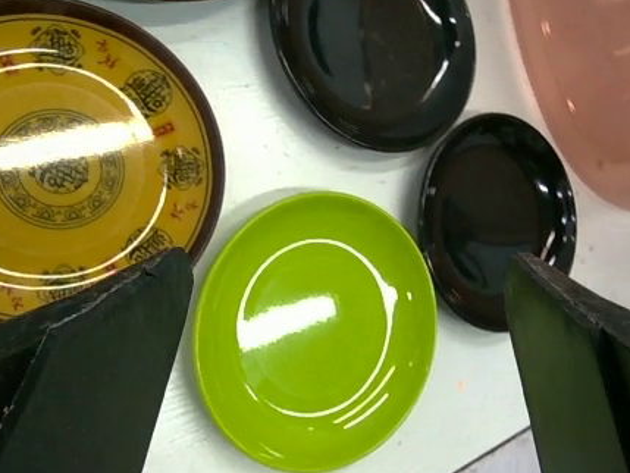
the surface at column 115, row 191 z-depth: 28.4 cm
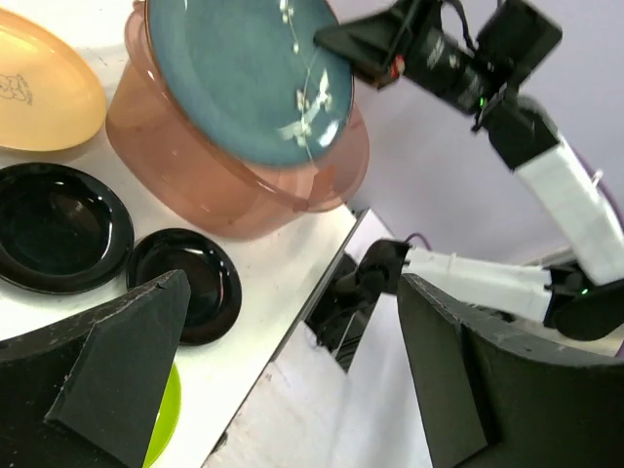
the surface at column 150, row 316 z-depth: 11.6 cm
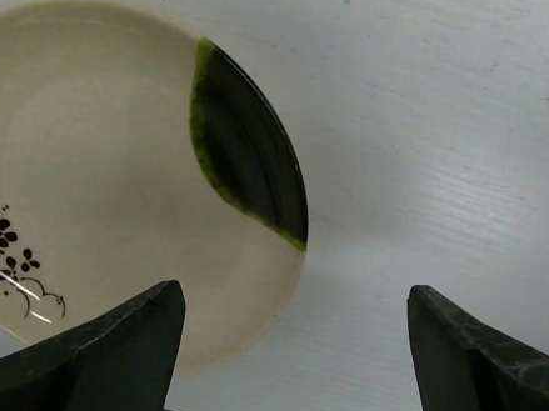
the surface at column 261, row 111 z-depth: 17.2 cm
